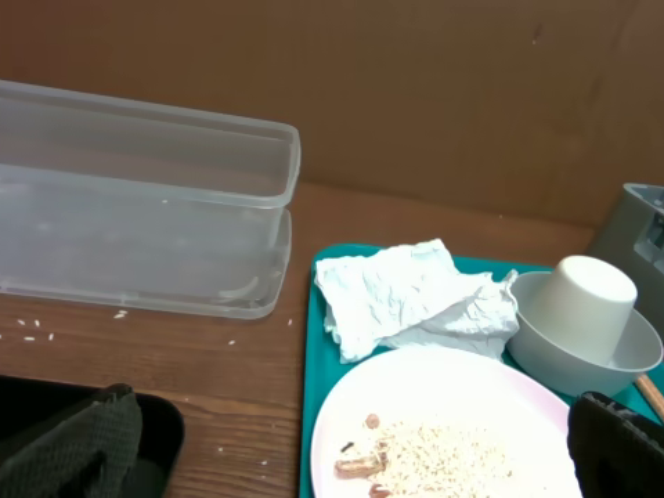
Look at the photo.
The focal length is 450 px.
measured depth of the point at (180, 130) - 0.46 m
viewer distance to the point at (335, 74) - 0.55 m
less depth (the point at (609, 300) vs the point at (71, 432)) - The point at (71, 432)
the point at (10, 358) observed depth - 0.29 m
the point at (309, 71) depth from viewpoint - 0.55 m
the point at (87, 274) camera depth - 0.35 m
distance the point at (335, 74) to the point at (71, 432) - 0.53 m
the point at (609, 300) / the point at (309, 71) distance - 0.42 m
